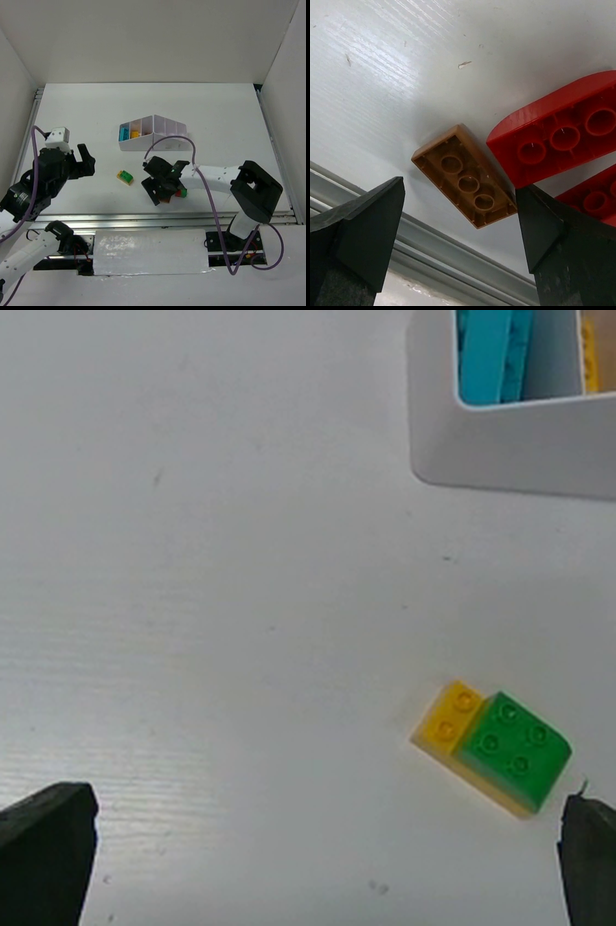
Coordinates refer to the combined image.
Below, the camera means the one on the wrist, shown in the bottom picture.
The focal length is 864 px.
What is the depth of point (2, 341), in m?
0.391
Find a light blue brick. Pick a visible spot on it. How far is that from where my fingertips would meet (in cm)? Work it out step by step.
Where the fingertips would meet: pixel (322, 810), depth ≈ 14.9 cm
Light blue brick: pixel (489, 328), depth ≈ 36.0 cm
Ahead = object depth − fingertip depth = 36.0 − 14.9 = 21.1 cm
Right of the fingertips ≈ 6.2 cm
Down from the fingertips ≈ -17.9 cm
Total distance = √(ahead² + right² + down²) = √(21.1² + 6.2² + (-17.9)²) = 28.4 cm
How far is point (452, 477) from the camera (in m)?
0.417
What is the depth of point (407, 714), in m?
0.401
